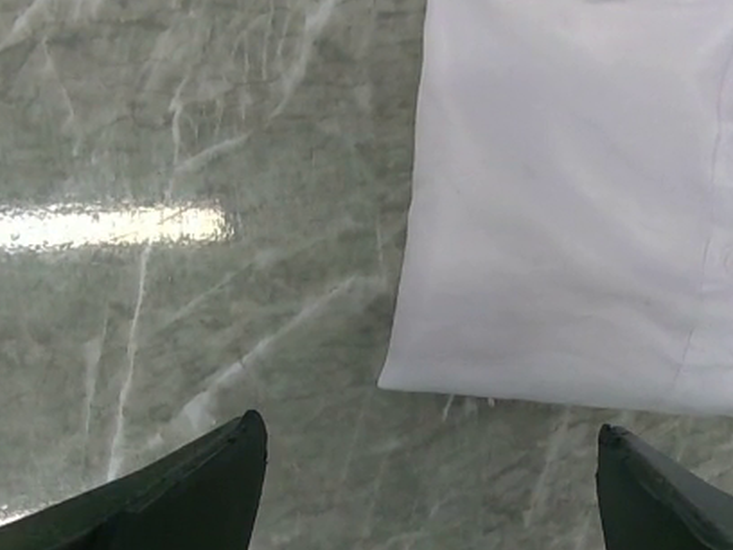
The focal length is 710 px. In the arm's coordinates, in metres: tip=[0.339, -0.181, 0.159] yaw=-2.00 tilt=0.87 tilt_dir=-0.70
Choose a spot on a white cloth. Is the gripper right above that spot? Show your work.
White cloth: pixel (701, 133)
Where the gripper would land: (339, 379)
Offset right in the image ≈ 0.134 m
Offset up in the image ≈ 0.099 m
Image right, in the arm's axes = (cos(yaw), sin(yaw)) = (cos(-2.00), sin(-2.00)) = (-0.416, -0.909)
Image up, in the arm's axes = (-sin(yaw), cos(yaw)) = (0.909, -0.416)
Move = offset right * image right + offset up * image up = 0.134 * (-0.416, -0.909) + 0.099 * (0.909, -0.416) = (0.034, -0.163) m
New position = tip + move = (0.339, -0.181) + (0.034, -0.163) = (0.373, -0.344) m
Distance to move = sqrt(0.034^2 + (-0.163)^2) = 0.167 m
Lined up (within 0.02 m)? 0.167 >= 0.02, so no
